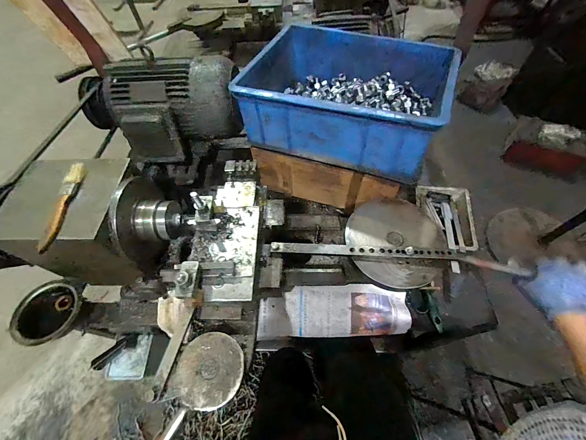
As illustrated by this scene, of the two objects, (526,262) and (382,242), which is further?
(526,262)

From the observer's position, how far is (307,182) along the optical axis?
0.685 meters

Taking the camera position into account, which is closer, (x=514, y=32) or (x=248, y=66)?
(x=248, y=66)

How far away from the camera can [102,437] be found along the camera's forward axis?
1.111 metres

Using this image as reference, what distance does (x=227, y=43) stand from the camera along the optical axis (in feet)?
3.997

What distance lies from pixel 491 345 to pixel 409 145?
1.252m

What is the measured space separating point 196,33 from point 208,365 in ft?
4.135

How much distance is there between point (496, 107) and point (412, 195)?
1761 mm

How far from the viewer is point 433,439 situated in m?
1.048

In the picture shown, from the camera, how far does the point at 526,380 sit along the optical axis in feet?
3.723

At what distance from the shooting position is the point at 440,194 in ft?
2.340

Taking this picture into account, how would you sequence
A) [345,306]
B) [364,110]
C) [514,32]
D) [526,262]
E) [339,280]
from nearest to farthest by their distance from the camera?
[364,110]
[339,280]
[345,306]
[526,262]
[514,32]

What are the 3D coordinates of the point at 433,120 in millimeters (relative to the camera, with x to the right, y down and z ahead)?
(224, -159, 432)

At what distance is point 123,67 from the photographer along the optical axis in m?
0.632

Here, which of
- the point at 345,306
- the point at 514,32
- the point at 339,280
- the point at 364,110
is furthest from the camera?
the point at 514,32

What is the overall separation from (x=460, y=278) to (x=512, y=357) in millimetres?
931

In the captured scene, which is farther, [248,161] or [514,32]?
[514,32]

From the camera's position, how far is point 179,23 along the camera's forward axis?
107.5 centimetres

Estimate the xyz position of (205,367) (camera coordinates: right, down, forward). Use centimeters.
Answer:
(-12.9, 21.7, 40.0)

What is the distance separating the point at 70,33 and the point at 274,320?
94.1 centimetres

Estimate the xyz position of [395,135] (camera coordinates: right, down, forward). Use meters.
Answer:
(0.180, -0.149, 0.475)

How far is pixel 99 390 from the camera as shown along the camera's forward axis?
1.197m

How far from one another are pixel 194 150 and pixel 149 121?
145 mm
